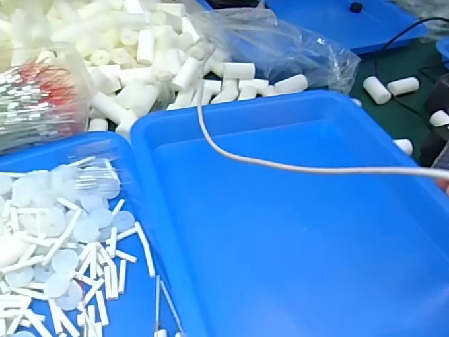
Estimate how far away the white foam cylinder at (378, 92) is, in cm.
54.7
